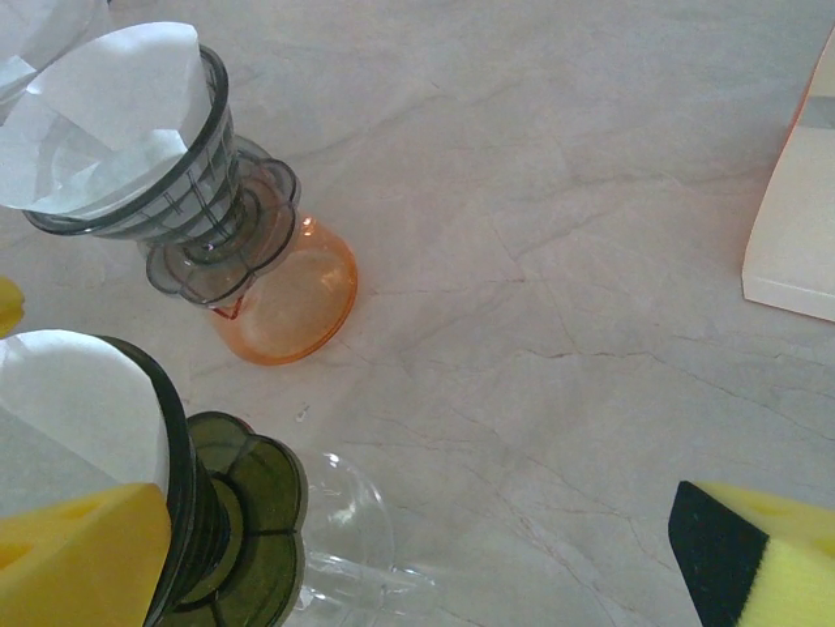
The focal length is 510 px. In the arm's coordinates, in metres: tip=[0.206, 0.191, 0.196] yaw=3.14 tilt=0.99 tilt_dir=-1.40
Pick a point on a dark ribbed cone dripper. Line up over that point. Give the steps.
Dark ribbed cone dripper: pixel (197, 511)
Going straight down, the gripper lands at: (520, 567)
Gap right in the picture: about -0.067 m
Gap up in the picture: about 0.006 m
Picture right, in the arm's axes = (cos(yaw), sin(yaw)) = (cos(3.14), sin(3.14)) = (-1.000, 0.002)
Picture up, in the arm's axes = (-sin(yaw), cos(yaw)) = (-0.002, -1.000)
Move = gap right * picture right + gap up * picture up = -0.067 * (-1.000, 0.002) + 0.006 * (-0.002, -1.000) = (0.067, -0.006) m
New position = tip + move = (0.206, 0.191) + (0.067, -0.006) = (0.273, 0.185) m
Length of the move = sqrt(0.067^2 + (-0.006)^2) = 0.067 m
Lined up already (within 0.02 m)? 0.067 >= 0.02, so no
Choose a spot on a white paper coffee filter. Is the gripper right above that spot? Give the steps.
White paper coffee filter: pixel (72, 399)
Going straight down, the gripper lands at: (520, 567)
Gap right in the picture: about -0.095 m
Gap up in the picture: about 0.032 m
Picture right, in the arm's axes = (cos(yaw), sin(yaw)) = (cos(3.14), sin(3.14)) = (-1.000, 0.002)
Picture up, in the arm's axes = (-sin(yaw), cos(yaw)) = (-0.002, -1.000)
Move = gap right * picture right + gap up * picture up = -0.095 * (-1.000, 0.002) + 0.032 * (-0.002, -1.000) = (0.095, -0.032) m
New position = tip + move = (0.206, 0.191) + (0.095, -0.032) = (0.301, 0.159) m
Length of the move = sqrt(0.095^2 + (-0.032)^2) = 0.100 m
Lined up (within 0.02 m)? 0.100 >= 0.02, so no
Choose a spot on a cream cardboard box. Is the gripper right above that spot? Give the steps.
Cream cardboard box: pixel (796, 222)
Going straight down, the gripper lands at: (520, 567)
Gap right in the picture: about 0.168 m
Gap up in the picture: about 0.162 m
Picture right, in the arm's axes = (cos(yaw), sin(yaw)) = (cos(3.14), sin(3.14)) = (-1.000, 0.002)
Picture up, in the arm's axes = (-sin(yaw), cos(yaw)) = (-0.002, -1.000)
Move = gap right * picture right + gap up * picture up = 0.168 * (-1.000, 0.002) + 0.162 * (-0.002, -1.000) = (-0.168, -0.162) m
New position = tip + move = (0.206, 0.191) + (-0.168, -0.162) = (0.038, 0.029) m
Length of the move = sqrt((-0.168)^2 + (-0.162)^2) = 0.233 m
Lined up (within 0.02 m)? 0.233 >= 0.02, so no
